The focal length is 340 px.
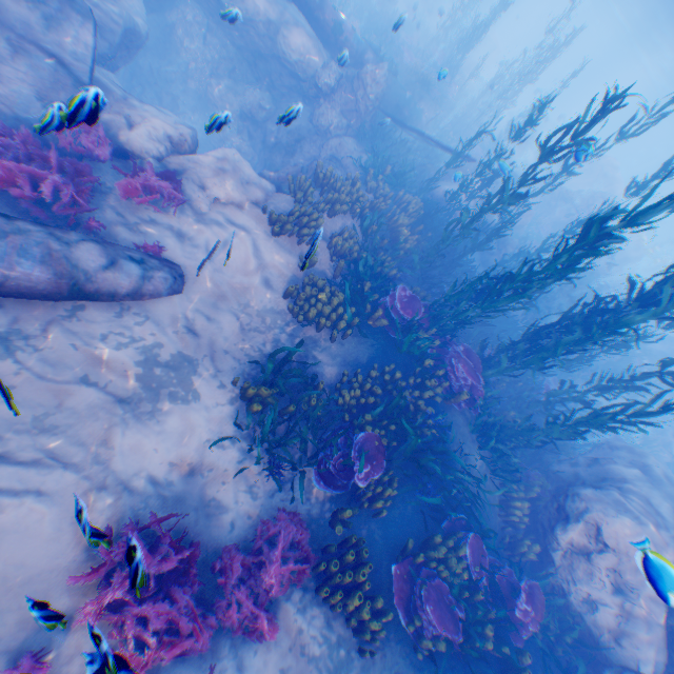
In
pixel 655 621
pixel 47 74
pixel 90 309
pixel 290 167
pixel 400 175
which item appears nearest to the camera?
pixel 90 309

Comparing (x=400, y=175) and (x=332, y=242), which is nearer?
(x=332, y=242)

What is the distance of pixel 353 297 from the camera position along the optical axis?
28.8 ft

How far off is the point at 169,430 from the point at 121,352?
5.23 ft

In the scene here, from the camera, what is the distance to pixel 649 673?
6969 mm

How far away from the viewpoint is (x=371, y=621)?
18.0 ft

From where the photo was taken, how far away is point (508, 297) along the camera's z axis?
793 centimetres

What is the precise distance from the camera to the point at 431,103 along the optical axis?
19984mm

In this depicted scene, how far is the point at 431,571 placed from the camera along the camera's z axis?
6.40 meters

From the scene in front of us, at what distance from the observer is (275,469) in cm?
667

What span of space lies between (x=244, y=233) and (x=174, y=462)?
5.40 meters

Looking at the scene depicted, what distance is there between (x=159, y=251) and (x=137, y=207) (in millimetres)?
1188

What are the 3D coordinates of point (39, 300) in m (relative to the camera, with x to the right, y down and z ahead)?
(-4.86, -0.59, 5.50)

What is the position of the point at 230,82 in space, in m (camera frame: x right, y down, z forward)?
(-4.77, -11.36, 15.05)

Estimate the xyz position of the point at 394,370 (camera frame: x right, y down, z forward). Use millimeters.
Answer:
(1466, 847, 8609)

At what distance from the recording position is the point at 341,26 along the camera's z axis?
1387 centimetres

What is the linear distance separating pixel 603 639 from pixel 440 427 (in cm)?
549

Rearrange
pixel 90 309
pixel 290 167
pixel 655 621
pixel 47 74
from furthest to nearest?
pixel 290 167
pixel 655 621
pixel 47 74
pixel 90 309

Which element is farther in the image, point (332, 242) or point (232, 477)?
point (332, 242)

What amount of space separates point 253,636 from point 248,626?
0.19m

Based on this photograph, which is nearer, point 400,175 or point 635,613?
point 635,613

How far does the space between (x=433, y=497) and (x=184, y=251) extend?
752 centimetres

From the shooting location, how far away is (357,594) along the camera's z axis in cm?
545
